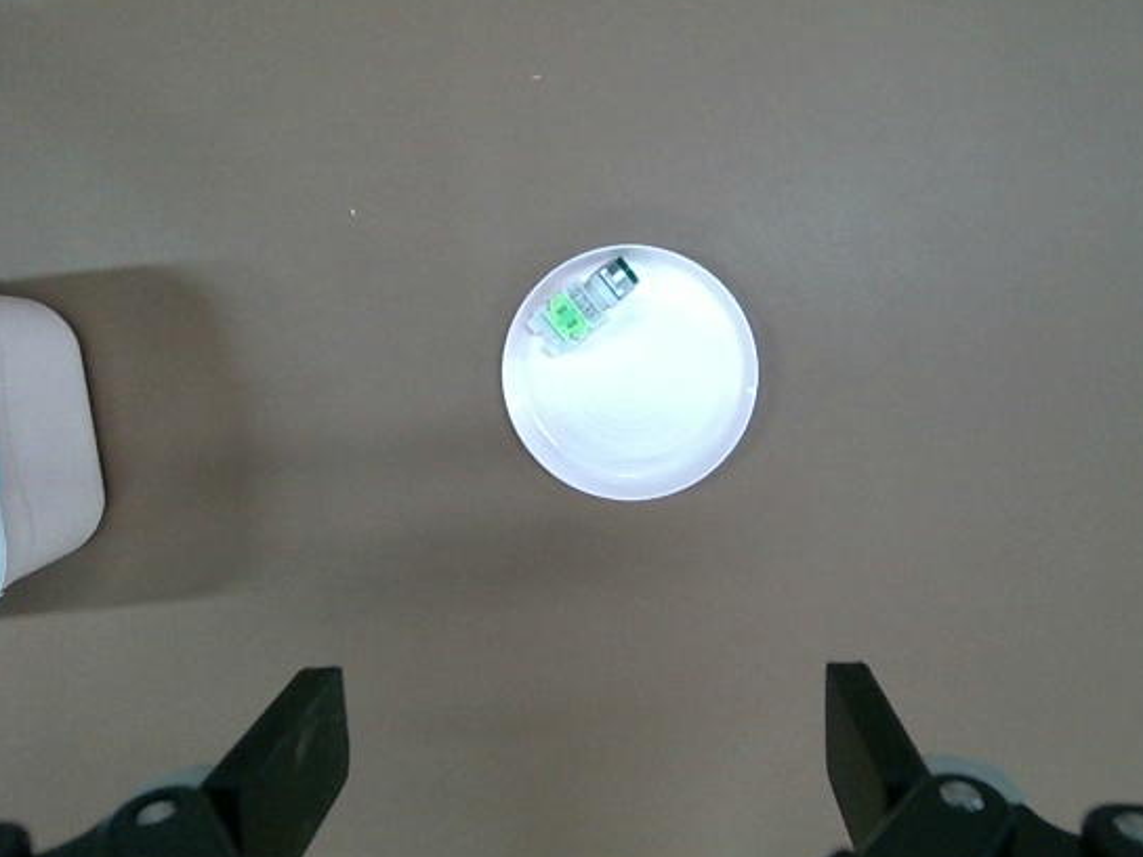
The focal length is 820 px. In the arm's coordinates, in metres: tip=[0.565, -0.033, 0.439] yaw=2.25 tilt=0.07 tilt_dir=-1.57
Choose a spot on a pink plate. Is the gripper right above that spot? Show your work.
Pink plate: at (658, 423)
Spot straight below the gripper: (653, 420)
Offset right in the image: about 0.004 m
Offset up in the image: about -0.003 m
Image right, in the arm's axes = (cos(yaw), sin(yaw)) = (cos(2.25), sin(2.25)) = (-0.628, 0.778)
Image up, in the arm's axes = (-sin(yaw), cos(yaw)) = (-0.778, -0.628)
Move = offset right * image right + offset up * image up = 0.004 * (-0.628, 0.778) + (-0.003) * (-0.778, -0.628) = (0.000, 0.005) m
Target = tip + move = (0.565, -0.033) + (0.000, 0.005) = (0.565, -0.028) m
Length of the move = sqrt(0.000^2 + 0.005^2) = 0.005 m
Lined up (within 0.02 m)? 0.005 < 0.02, so yes
